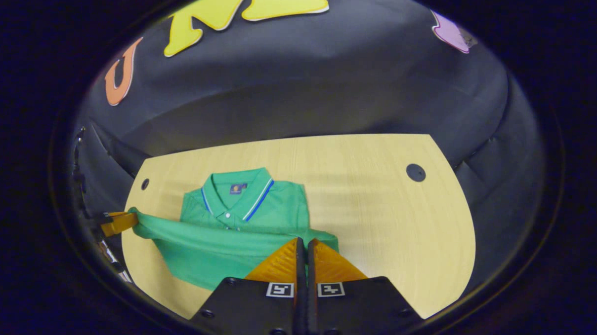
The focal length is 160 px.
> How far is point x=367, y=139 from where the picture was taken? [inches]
15 inches
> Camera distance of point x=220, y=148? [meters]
0.43 meters
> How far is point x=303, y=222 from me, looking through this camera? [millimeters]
268 millimeters
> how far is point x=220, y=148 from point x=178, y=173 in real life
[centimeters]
17 centimeters
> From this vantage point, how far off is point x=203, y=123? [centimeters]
35 centimeters
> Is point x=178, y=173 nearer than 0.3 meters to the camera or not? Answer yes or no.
no
